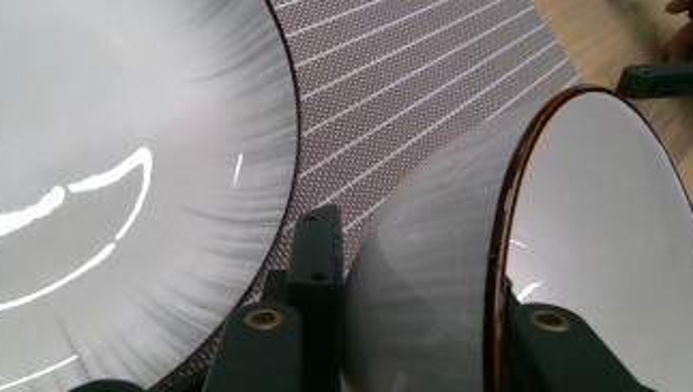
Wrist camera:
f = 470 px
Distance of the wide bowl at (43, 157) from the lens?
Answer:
0.128 meters.
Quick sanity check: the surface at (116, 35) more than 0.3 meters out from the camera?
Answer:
No.
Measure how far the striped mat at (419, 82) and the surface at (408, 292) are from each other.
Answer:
0.158 meters.
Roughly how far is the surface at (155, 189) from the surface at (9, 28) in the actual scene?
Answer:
0.062 meters.
